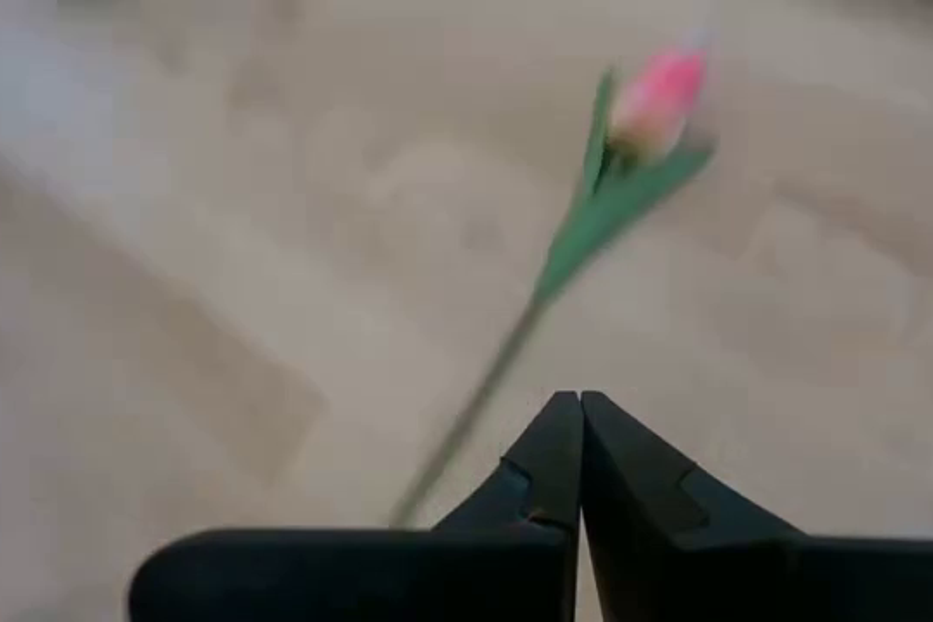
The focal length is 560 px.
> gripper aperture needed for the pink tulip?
Somewhere near 2.9 centimeters.
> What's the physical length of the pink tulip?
It's about 4.4 centimeters long.
